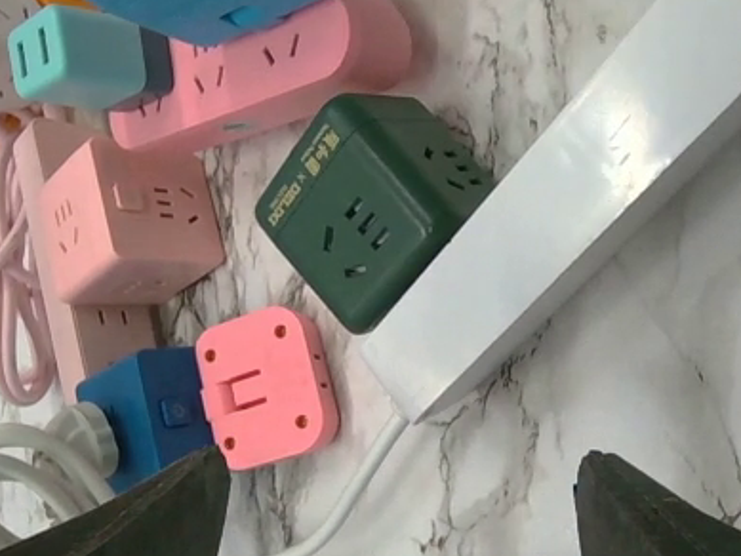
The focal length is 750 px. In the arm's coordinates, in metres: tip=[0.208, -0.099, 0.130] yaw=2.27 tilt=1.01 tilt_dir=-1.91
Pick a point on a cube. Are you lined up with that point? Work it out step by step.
Cube: pixel (380, 185)
Where the gripper would land, going straight down: (649, 421)
Gap right in the image ~ -0.059 m
Gap up in the image ~ 0.073 m
Image right, in the arm's axes = (cos(yaw), sin(yaw)) = (cos(2.27), sin(2.27)) = (-0.644, 0.765)
Image up, in the arm's axes = (-sin(yaw), cos(yaw)) = (-0.765, -0.644)
Move = gap right * image right + gap up * image up = -0.059 * (-0.644, 0.765) + 0.073 * (-0.765, -0.644) = (-0.018, -0.092) m
New position = tip + move = (0.208, -0.099) + (-0.018, -0.092) = (0.190, -0.191) m
Distance to move = sqrt((-0.018)**2 + (-0.092)**2) = 0.094 m
Lined up (within 0.02 m)? 0.094 >= 0.02, so no
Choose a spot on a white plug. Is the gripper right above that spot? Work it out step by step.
White plug: pixel (734, 27)
Where the gripper would land, going straight down: (649, 421)
Gap right in the image ~ 0.042 m
Gap up in the image ~ 0.098 m
Image right, in the arm's axes = (cos(yaw), sin(yaw)) = (cos(2.27), sin(2.27)) = (-0.644, 0.765)
Image up, in the arm's axes = (-sin(yaw), cos(yaw)) = (-0.765, -0.644)
Move = gap right * image right + gap up * image up = 0.042 * (-0.644, 0.765) + 0.098 * (-0.765, -0.644) = (-0.102, -0.031) m
New position = tip + move = (0.208, -0.099) + (-0.102, -0.031) = (0.106, -0.130) m
Distance to move = sqrt((-0.102)**2 + (-0.031)**2) = 0.107 m
Lined up (within 0.02 m)? 0.107 >= 0.02, so no
